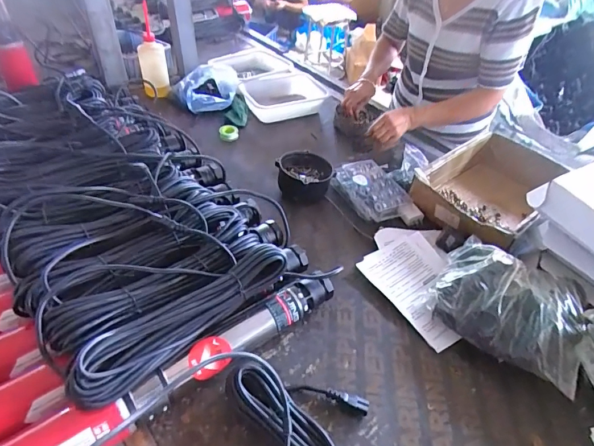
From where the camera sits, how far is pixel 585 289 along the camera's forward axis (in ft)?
2.428

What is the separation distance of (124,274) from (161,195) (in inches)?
6.40

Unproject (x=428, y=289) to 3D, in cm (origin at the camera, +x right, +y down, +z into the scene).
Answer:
(24.7, 12.4, 74.3)

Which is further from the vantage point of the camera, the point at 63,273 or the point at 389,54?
the point at 389,54

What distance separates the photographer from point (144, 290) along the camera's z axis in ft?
1.962

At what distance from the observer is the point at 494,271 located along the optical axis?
0.700 meters

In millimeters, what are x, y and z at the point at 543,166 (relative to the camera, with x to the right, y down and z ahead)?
(628, -143, 1011)

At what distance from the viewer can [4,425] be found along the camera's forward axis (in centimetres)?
50.0

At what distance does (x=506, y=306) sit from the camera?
0.656 metres

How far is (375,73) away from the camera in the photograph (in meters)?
1.302

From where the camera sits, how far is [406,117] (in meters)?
1.072

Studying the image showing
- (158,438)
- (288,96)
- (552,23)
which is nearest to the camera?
(158,438)

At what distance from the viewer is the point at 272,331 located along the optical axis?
25.55 inches

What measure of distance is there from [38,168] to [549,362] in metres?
0.982

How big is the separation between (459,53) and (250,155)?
0.646m

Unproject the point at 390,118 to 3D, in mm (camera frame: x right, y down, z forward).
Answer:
(239, -270, 1022)

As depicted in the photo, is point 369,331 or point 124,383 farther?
point 369,331

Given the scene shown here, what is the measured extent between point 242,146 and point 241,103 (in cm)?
14.2

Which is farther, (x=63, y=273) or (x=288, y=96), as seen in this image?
(x=288, y=96)

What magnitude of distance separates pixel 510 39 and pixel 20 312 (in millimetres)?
1204

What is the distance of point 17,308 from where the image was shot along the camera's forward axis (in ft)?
1.943

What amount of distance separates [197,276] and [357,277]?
321 mm

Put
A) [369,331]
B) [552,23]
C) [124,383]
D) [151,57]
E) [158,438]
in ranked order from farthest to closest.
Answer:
[552,23] > [151,57] > [369,331] > [158,438] > [124,383]
